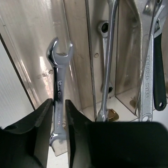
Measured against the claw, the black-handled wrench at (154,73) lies right.
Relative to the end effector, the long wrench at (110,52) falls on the right.
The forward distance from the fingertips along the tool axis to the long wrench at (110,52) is 6.6cm.
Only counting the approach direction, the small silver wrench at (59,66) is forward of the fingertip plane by 2.4cm.
